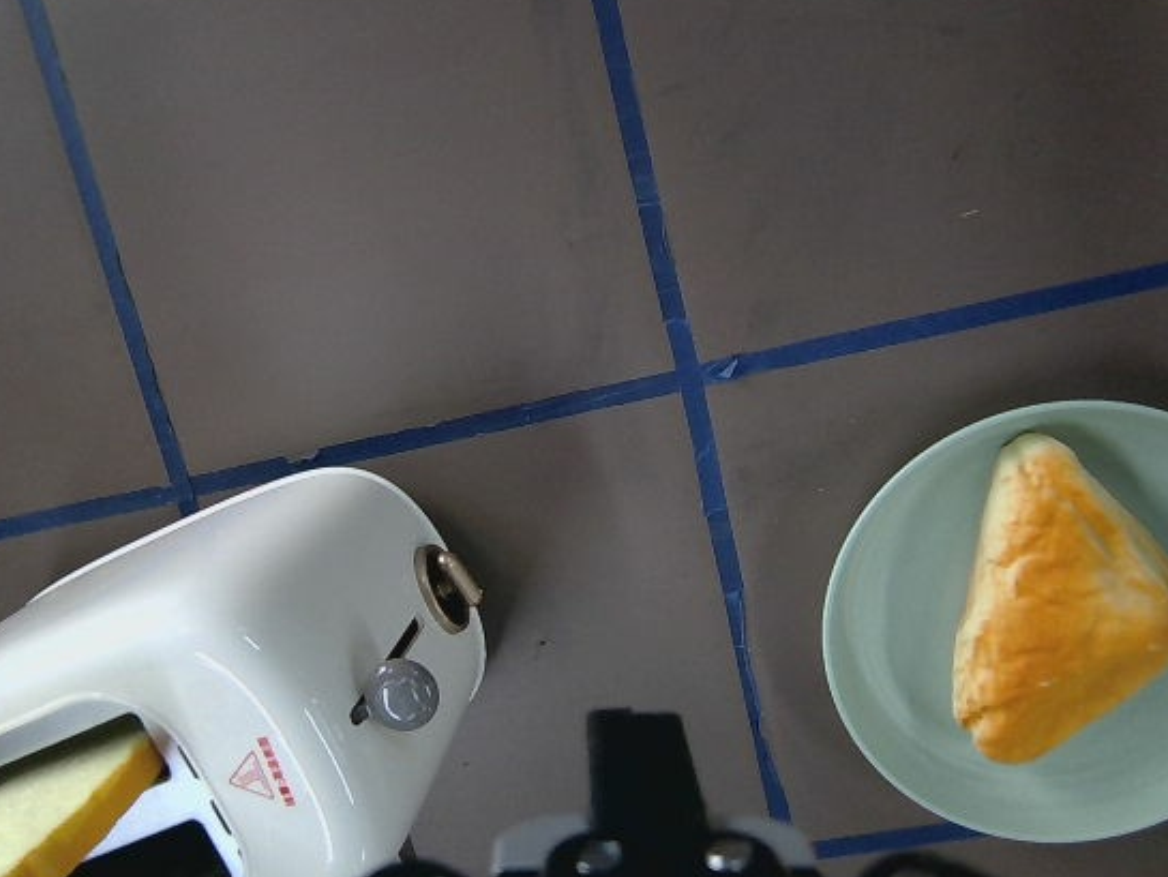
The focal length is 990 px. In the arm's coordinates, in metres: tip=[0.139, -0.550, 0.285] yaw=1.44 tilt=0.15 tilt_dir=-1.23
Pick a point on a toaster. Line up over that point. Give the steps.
Toaster: pixel (286, 637)
Where the gripper would land: (671, 441)
Offset right in the image ≈ -0.120 m
Offset up in the image ≈ -0.037 m
Image right, in the arm's axes = (cos(yaw), sin(yaw)) = (cos(1.44), sin(1.44)) = (0.130, 0.991)
Image up, in the arm's axes = (-sin(yaw), cos(yaw)) = (-0.991, 0.130)
Move = offset right × image right + offset up × image up = -0.120 × (0.130, 0.991) + (-0.037) × (-0.991, 0.130) = (0.021, -0.124) m
Target = tip + move = (0.139, -0.550) + (0.021, -0.124) = (0.160, -0.674) m
Distance to move = √(0.021² + (-0.124)²) = 0.126 m
Already lined up (within 0.02 m)? 0.126 ≥ 0.02, so no
